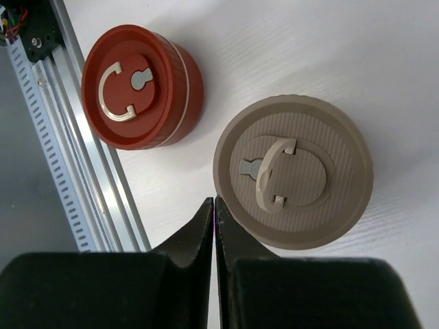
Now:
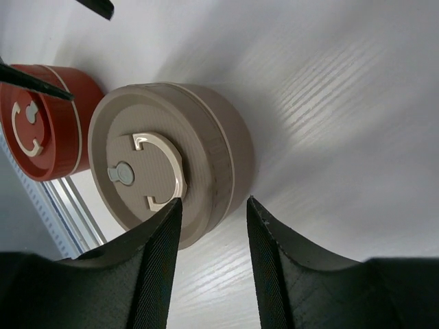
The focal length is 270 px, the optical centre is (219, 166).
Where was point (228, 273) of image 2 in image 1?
hidden
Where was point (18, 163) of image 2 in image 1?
[92, 123]
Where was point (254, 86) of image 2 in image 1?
[382, 123]
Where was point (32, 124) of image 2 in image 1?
[136, 90]
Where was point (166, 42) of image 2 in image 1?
[301, 56]
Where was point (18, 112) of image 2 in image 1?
[116, 72]
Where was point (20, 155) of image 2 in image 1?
[95, 115]
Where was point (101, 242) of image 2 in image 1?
[134, 221]
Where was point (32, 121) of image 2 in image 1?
[138, 87]
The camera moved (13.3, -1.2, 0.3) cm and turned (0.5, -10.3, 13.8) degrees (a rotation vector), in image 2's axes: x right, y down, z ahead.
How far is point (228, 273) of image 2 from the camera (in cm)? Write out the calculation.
In image 1: hidden, so can't triangulate
Depth by eye ≈ 24.7 cm
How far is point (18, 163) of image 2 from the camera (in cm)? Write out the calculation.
In image 1: (92, 123)
Lens distortion: small
Without the rotation = (92, 123) rotated by (-0.5, 10.3, -13.8) degrees = (141, 152)
Parallax in x = 141 − 18 = 123 px
Pixels from centre = 141 − 219 = -78 px
Depth = (focal length × move right − pixels from centre × move ahead) / parallax = (270 × 13.3 − (-78) × 0.3) / 123 = (3591 − (-23.4)) / 123 = 3614.4 / 123 = 29.4 cm
